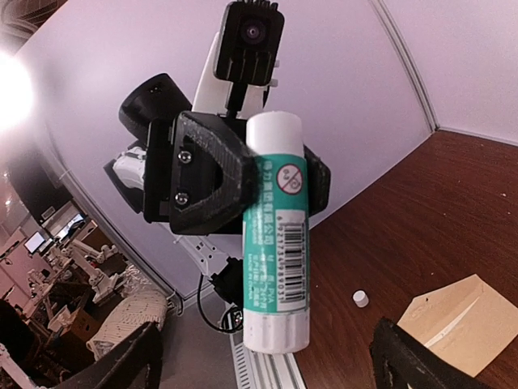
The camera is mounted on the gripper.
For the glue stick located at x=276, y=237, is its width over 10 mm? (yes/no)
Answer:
yes
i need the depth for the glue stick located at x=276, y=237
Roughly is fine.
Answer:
About 8 cm from the camera.
